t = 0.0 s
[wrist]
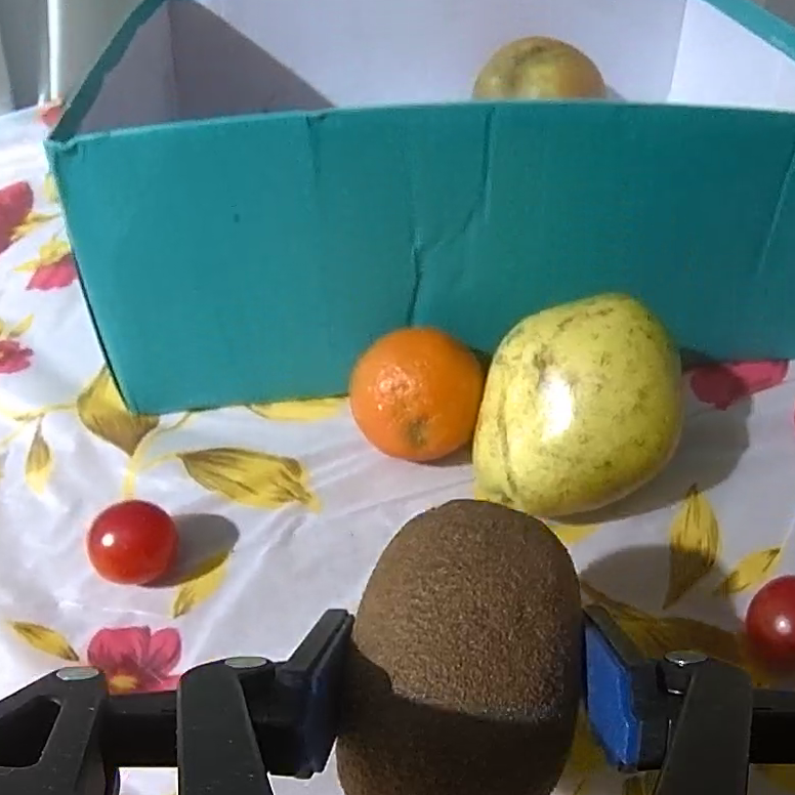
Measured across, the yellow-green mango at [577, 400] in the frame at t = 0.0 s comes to six centimetres.
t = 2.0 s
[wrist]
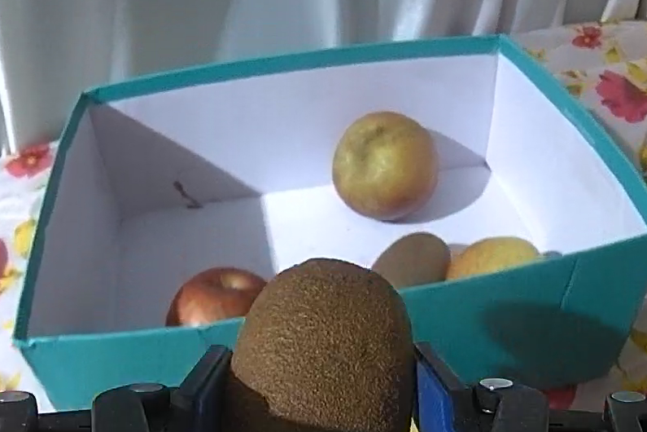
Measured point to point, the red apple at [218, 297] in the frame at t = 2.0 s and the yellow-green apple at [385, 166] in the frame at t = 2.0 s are fourteen centimetres apart.
